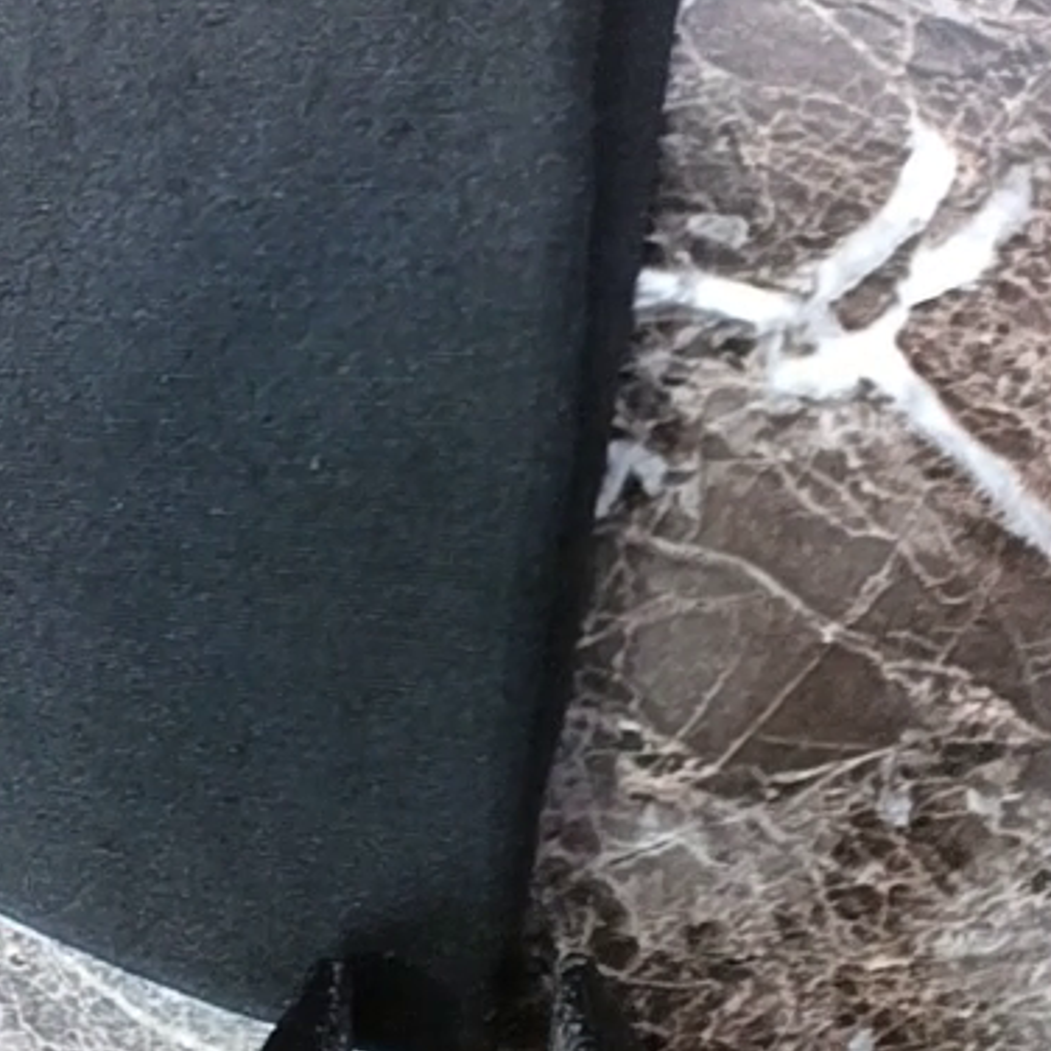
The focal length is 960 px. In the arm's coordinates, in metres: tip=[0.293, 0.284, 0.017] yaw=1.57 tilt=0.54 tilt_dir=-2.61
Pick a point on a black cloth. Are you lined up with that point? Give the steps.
Black cloth: at (110, 241)
Where the gripper would land: (457, 986)
Offset right in the image ≈ -0.038 m
Offset up in the image ≈ 0.082 m
Image right, in the arm's axes = (cos(yaw), sin(yaw)) = (cos(1.57), sin(1.57)) = (0.001, 1.000)
Image up, in the arm's axes = (-sin(yaw), cos(yaw)) = (-1.000, 0.001)
Move = offset right * image right + offset up * image up = -0.038 * (0.001, 1.000) + 0.082 * (-1.000, 0.001) = (-0.082, -0.038) m
Goal = tip + move = (0.293, 0.284) + (-0.082, -0.038) = (0.211, 0.246) m
Length of the move = sqrt((-0.082)^2 + (-0.038)^2) = 0.090 m
Lined up (within 0.02 m)? 0.090 >= 0.02, so no
